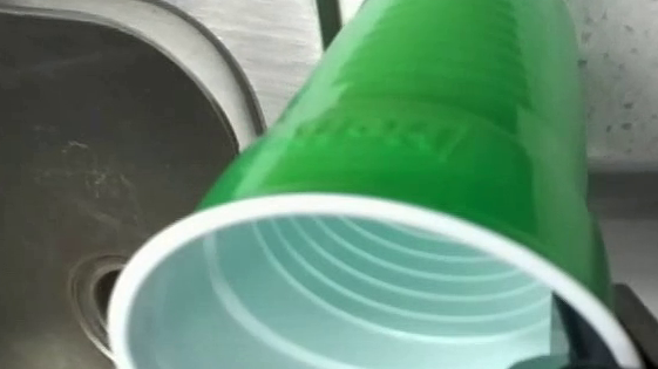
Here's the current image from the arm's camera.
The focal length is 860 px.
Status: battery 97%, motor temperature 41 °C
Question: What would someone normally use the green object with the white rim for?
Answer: Holding drinks

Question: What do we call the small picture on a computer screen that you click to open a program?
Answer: An icon

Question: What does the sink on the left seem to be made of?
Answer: Stainless steel

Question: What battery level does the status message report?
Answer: The battery level is 97%.

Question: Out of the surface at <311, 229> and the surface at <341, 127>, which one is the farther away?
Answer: surface at <311, 229>

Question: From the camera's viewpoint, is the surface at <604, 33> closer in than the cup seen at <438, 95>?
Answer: no

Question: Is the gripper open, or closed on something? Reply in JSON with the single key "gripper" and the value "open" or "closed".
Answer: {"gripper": "closed"}

